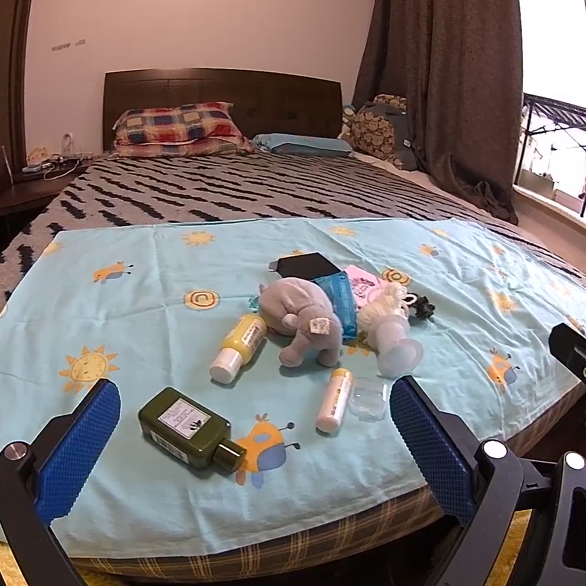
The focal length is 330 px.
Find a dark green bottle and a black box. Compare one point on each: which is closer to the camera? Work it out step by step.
Dark green bottle: pixel (191, 431), depth ≈ 21.4 cm
Black box: pixel (306, 265), depth ≈ 46.7 cm
Compare the depths: 21.4 < 46.7
Answer: dark green bottle
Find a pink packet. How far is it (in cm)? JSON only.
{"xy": [363, 283], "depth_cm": 41.4}
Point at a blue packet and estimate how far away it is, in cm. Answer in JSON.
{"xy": [338, 301], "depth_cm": 36.2}
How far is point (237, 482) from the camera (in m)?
0.208
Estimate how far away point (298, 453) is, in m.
0.230
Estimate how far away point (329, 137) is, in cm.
195.6
